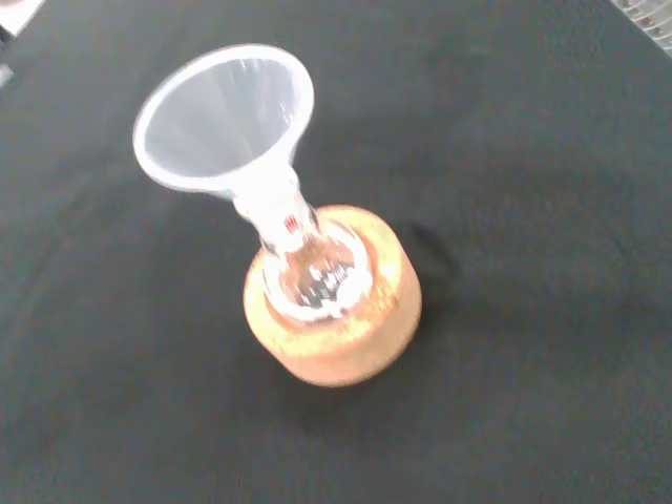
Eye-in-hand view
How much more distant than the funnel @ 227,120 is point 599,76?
94 mm

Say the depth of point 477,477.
251 mm

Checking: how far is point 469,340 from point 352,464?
74 mm

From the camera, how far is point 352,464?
273 mm

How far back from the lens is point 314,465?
279 mm

